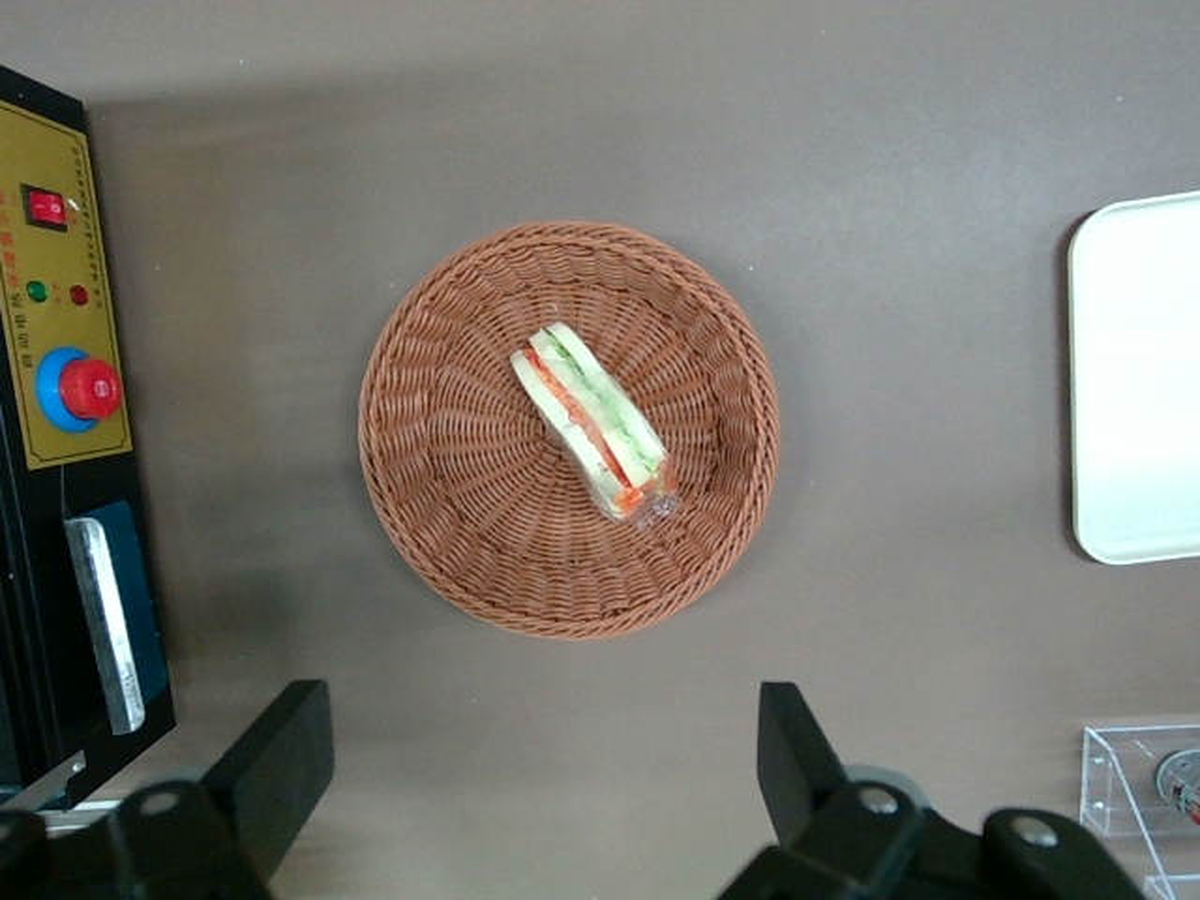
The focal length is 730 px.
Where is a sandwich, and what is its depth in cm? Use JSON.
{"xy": [623, 460], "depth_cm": 46.8}
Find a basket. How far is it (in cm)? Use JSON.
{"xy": [480, 501], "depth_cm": 55.7}
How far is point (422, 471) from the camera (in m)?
0.546
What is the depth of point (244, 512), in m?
0.580
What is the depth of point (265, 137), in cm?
52.6
